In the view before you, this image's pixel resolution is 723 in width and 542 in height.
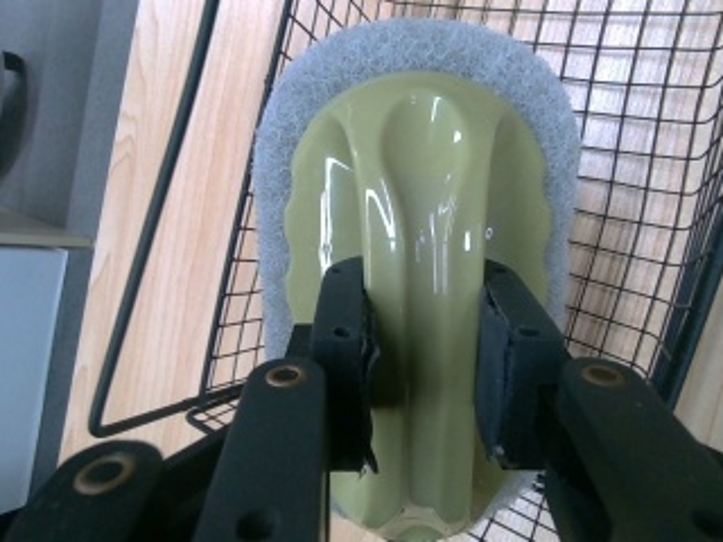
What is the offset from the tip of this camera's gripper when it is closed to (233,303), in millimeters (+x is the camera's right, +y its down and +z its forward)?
(-85, 12, 175)

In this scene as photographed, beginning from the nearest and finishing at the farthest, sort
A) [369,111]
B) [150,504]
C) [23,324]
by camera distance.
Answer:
[150,504]
[369,111]
[23,324]

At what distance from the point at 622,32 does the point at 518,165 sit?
136mm

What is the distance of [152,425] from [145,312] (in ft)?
0.245

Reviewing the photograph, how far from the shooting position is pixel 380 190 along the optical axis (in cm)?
8.6

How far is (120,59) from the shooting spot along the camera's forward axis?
1279 mm

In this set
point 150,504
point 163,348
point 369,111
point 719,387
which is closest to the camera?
point 150,504

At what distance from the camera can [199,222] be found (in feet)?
0.995

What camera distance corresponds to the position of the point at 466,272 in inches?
3.40

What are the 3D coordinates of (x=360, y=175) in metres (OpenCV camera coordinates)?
(0.000, -0.017, 0.088)

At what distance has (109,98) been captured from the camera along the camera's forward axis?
1.304 meters

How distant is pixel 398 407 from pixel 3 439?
147.5 cm

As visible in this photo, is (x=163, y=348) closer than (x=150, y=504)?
No

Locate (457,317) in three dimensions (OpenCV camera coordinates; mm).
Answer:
(17, 8, 87)

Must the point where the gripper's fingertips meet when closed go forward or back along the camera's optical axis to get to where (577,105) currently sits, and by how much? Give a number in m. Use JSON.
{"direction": "forward", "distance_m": 0.085}

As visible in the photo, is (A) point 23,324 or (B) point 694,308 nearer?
(B) point 694,308

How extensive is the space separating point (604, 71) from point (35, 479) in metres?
1.578

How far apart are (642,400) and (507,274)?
0.116 ft

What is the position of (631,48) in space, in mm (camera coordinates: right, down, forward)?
(105, -86, 188)

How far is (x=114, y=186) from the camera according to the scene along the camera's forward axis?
344 mm

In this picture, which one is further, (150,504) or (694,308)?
(694,308)

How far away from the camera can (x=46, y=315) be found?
123.0cm

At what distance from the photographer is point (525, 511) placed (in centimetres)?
20.8

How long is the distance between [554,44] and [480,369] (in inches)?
6.71

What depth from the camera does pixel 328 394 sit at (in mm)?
75

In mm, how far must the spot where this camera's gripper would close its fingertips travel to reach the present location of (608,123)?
135

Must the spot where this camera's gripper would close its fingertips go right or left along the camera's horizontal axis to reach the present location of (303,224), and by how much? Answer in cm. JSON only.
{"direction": "left", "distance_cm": 2.3}
